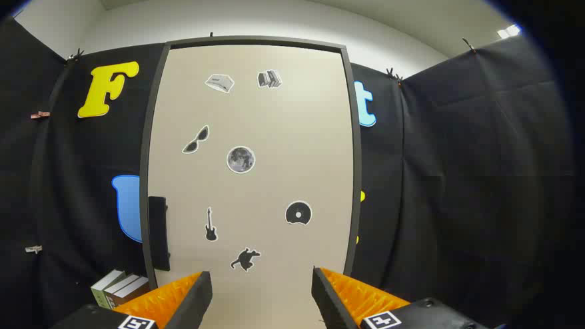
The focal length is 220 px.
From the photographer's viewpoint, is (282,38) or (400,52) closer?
(282,38)

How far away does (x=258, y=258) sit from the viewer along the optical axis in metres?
0.334

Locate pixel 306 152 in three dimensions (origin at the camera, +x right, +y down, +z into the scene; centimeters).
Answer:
(2.3, -2.4, 36.8)

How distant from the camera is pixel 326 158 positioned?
374 mm

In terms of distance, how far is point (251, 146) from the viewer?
352mm

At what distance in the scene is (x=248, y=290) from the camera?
324 mm

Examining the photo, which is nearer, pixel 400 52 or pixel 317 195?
pixel 317 195

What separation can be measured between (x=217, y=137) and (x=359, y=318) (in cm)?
33.8

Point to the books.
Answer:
[118,286]

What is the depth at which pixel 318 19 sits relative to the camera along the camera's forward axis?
119.5cm

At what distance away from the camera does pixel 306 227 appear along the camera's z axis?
0.354 metres

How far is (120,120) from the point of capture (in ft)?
2.208

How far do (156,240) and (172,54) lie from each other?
1.358ft

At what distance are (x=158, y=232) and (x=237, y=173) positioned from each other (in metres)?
0.181

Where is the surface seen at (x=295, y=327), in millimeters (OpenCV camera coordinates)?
(23, 383, 331)

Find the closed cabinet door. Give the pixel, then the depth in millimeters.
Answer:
(256, 197), 345 millimeters

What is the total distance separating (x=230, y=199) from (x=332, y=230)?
0.186 metres

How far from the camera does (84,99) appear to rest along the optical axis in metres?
0.609

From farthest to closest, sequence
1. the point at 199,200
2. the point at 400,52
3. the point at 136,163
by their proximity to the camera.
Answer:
the point at 400,52 → the point at 136,163 → the point at 199,200
